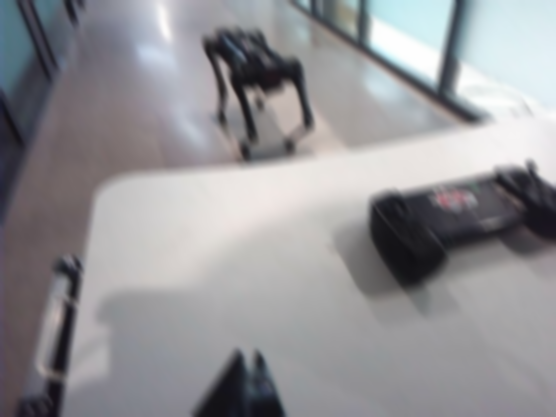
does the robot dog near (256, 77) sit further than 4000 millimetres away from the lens No.
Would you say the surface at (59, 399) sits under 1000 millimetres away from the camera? Yes.
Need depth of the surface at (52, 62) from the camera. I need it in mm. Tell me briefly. About 2812 millimetres.
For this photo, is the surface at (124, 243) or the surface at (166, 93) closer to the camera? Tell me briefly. That would be the surface at (124, 243).
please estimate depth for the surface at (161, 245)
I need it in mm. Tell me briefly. About 442 millimetres from the camera.
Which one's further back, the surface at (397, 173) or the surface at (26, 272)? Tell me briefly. The surface at (26, 272) is farther.
